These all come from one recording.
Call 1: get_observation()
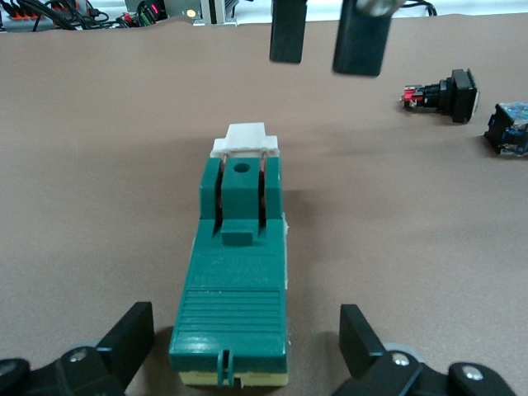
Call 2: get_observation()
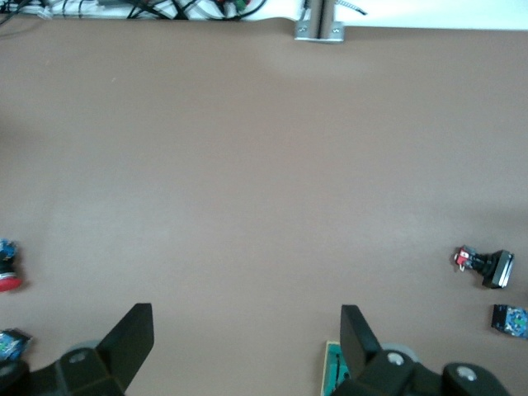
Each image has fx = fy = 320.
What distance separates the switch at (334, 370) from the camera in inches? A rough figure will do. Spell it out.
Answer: Sixteen inches.
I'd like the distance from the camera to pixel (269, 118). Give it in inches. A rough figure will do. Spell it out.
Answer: Twenty-one inches.
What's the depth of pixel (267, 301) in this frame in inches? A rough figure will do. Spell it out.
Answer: Eighteen inches.
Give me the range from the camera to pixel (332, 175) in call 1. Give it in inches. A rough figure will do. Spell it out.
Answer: Ten inches.
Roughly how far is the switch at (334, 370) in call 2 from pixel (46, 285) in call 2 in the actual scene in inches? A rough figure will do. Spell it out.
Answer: Seventeen inches.
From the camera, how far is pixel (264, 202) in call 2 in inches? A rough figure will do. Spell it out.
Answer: Twenty inches.
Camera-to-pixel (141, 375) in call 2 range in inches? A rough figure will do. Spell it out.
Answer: Eighteen inches.
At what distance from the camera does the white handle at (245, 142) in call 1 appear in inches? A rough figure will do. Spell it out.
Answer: Seven inches.
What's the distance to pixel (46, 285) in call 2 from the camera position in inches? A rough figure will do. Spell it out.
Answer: Nineteen inches.
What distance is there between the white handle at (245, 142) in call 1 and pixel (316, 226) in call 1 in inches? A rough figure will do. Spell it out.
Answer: Three inches.
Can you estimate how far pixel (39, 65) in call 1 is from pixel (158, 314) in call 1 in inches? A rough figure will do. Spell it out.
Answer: Nineteen inches.
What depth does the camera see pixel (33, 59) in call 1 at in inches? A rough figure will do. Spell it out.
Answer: Nineteen inches.
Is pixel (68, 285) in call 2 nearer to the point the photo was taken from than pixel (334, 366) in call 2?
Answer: No.
